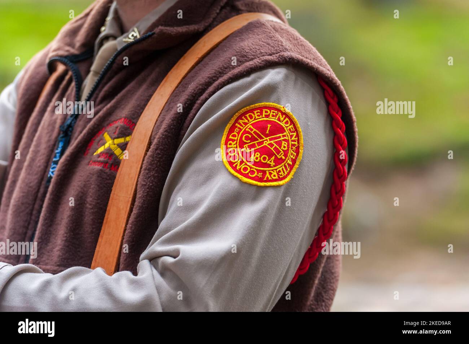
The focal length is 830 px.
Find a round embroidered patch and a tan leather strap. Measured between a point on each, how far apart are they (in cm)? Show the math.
Round embroidered patch: pixel (263, 145), depth: about 85.8 cm
Tan leather strap: pixel (142, 142), depth: about 90.9 cm
Difference in the image plane: about 13.0 cm
Depth difference = 90.9 - 85.8 = 5.1 cm
Distance = sqrt(difference in the image plane^2 + depth difference^2) = sqrt(13.0^2 + 5.1^2) = 14.0 cm
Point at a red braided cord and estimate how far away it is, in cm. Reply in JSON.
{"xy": [334, 187], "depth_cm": 91.2}
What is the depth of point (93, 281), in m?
0.838
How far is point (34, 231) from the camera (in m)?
0.994
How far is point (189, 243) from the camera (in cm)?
82.8
